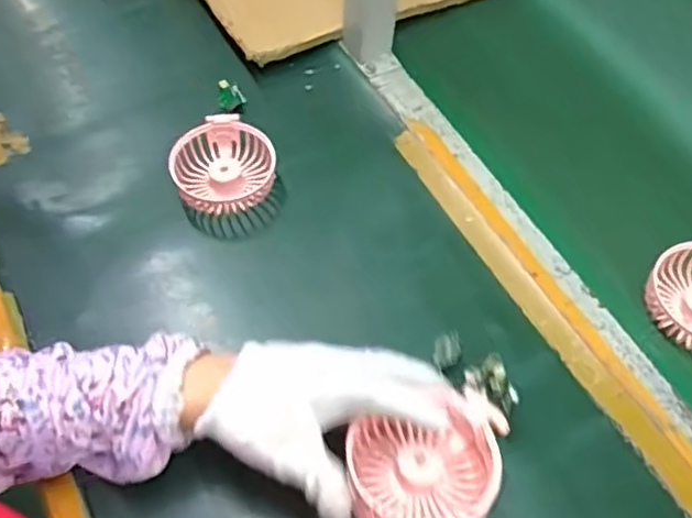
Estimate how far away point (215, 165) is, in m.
0.582
